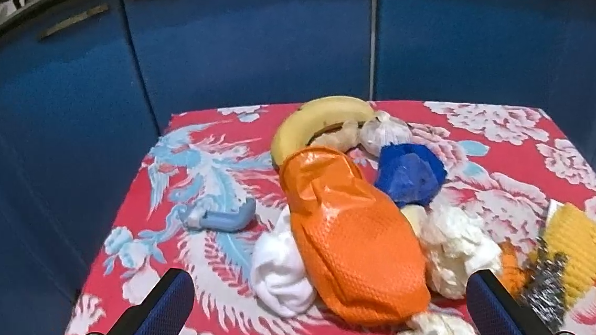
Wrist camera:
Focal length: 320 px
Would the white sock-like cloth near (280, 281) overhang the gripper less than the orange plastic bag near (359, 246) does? yes
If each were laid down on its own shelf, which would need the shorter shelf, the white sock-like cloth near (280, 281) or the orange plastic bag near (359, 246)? the white sock-like cloth
